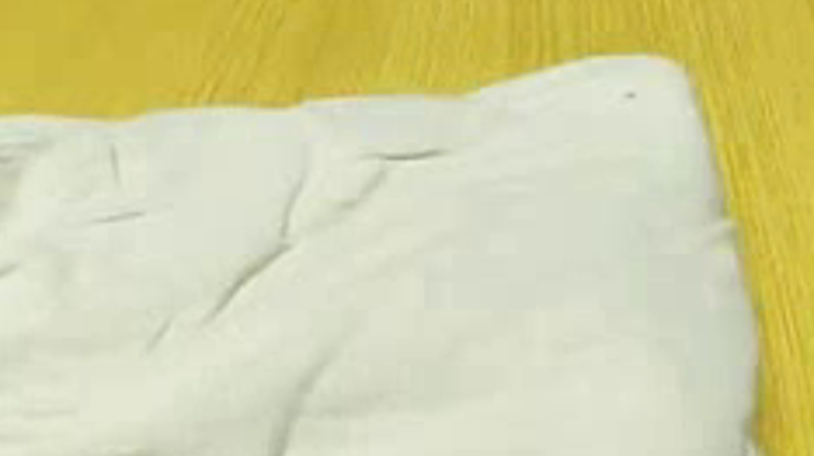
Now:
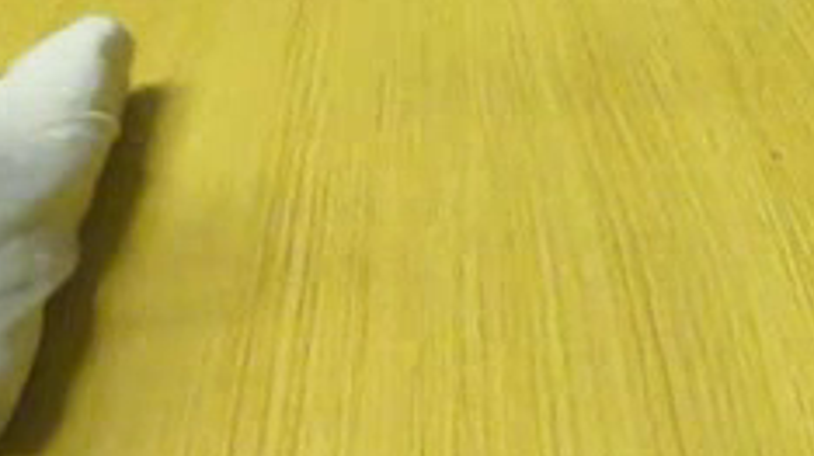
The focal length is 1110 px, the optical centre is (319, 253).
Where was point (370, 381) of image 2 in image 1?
out of view
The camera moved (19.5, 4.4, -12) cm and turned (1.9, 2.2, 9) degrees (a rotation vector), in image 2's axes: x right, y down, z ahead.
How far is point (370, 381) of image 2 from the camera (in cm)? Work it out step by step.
In image 1: out of view, so can't triangulate
Estimated depth ≈ 33.2 cm
